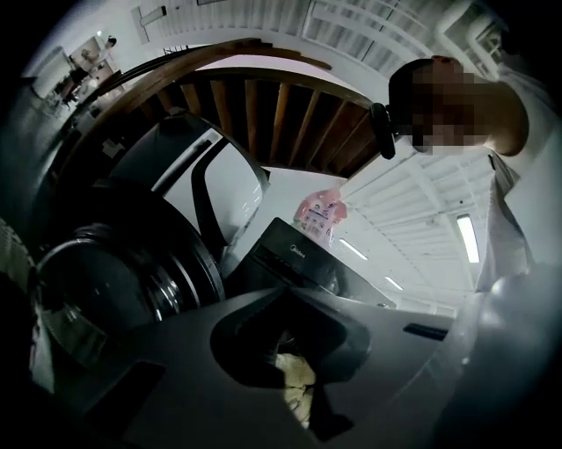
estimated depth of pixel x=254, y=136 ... 1.373 meters
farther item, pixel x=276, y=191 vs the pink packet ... Pixel x=276, y=191
